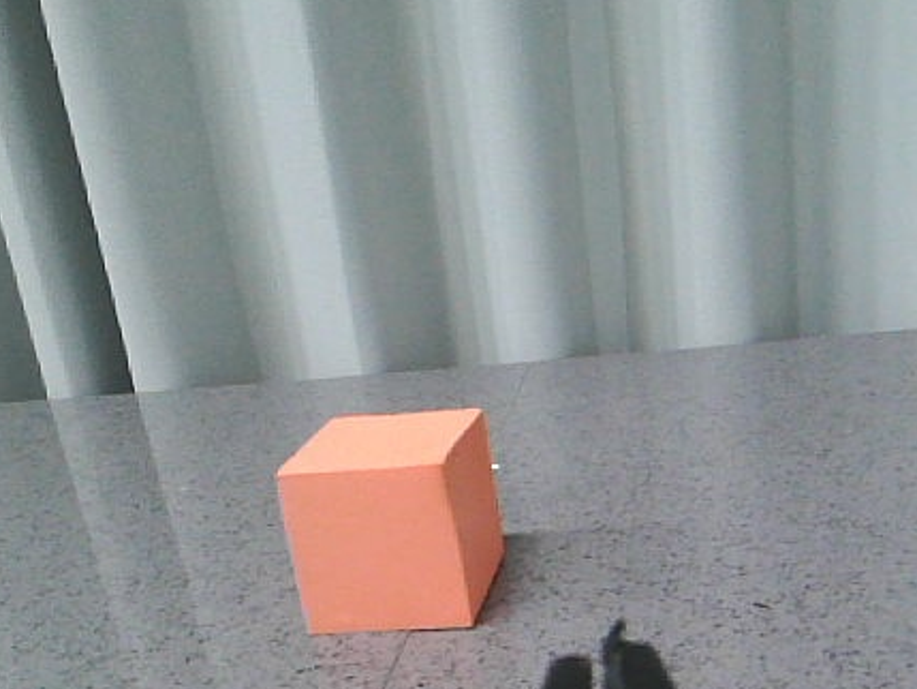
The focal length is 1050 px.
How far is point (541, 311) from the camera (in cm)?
70.4
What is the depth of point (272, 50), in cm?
65.7
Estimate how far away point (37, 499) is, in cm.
54.3
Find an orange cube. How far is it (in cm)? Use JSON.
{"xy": [390, 495], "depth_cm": 35.5}
